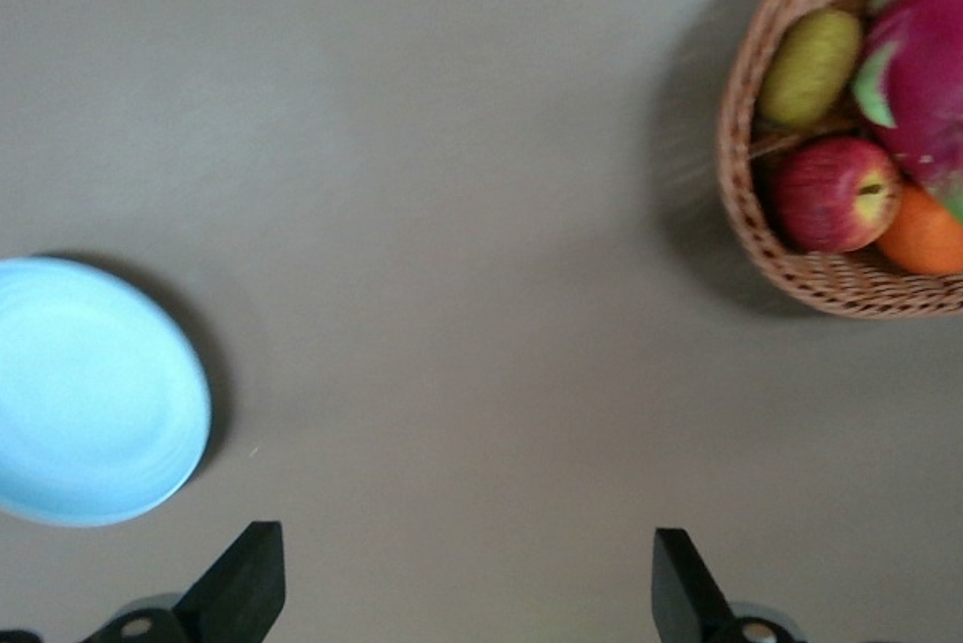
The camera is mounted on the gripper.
To point the jaws dead-on at the apple at (835, 190), how much should they move horizontally and vertically in the gripper's frame? Answer: 7.8 in right, then 4.8 in up
Approach-axis distance from fingertips to the magenta dragon fruit, please. Answer: ~7.1 in
lateral offset of the blue plate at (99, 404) from the gripper fingers? Answer: 11.3 in left
